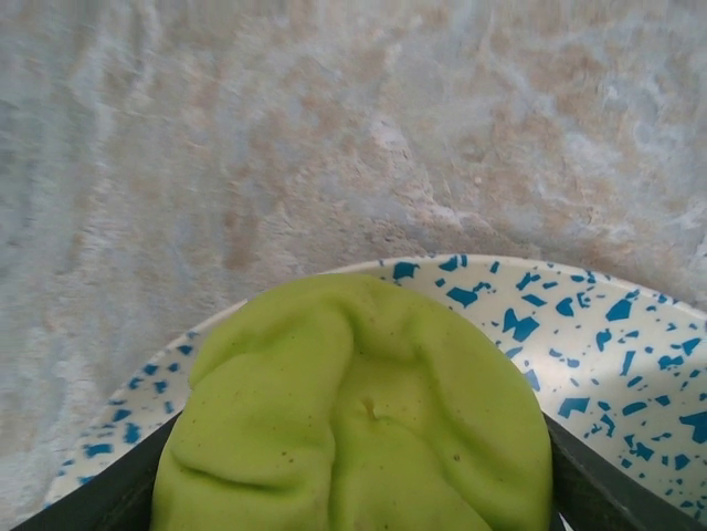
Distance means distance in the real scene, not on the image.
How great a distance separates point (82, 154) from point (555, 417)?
0.497 feet

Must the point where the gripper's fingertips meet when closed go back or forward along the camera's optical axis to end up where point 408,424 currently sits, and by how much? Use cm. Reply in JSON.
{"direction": "back", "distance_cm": 2.2}

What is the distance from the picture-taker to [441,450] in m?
0.071

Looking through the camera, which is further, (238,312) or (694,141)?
(694,141)

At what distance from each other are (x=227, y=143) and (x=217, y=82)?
1.7 cm

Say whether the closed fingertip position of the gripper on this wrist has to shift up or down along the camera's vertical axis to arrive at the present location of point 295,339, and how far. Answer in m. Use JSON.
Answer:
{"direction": "up", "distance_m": 0.020}

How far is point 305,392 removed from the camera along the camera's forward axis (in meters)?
0.072

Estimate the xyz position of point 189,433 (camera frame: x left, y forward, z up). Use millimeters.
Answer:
(26, 68, -26)

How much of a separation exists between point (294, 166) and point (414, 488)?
8.5 cm

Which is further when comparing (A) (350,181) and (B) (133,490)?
(A) (350,181)

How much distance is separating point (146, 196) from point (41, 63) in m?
0.049

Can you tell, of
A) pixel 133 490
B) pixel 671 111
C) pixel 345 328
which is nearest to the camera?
pixel 133 490

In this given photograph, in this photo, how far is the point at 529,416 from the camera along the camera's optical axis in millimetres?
74

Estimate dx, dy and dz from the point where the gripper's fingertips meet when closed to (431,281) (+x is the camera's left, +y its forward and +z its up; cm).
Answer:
(-1.8, 1.1, 2.9)

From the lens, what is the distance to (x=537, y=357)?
4.39 inches

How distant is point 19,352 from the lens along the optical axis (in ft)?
0.439

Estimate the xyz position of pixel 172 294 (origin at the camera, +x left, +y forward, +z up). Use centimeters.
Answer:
(5.3, 12.7, -0.8)

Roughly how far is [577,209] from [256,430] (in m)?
0.096

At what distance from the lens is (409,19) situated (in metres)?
0.112

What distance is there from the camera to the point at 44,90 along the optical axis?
0.124 meters

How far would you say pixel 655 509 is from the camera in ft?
0.177

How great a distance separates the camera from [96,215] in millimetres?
126

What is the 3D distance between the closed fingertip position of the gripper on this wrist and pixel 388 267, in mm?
35

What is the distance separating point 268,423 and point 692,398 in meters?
0.107

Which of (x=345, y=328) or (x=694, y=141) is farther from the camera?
(x=694, y=141)

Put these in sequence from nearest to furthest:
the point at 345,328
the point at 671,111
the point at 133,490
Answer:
the point at 133,490
the point at 345,328
the point at 671,111

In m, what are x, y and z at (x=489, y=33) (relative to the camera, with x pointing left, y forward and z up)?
(-0.036, 0.111, 0.060)
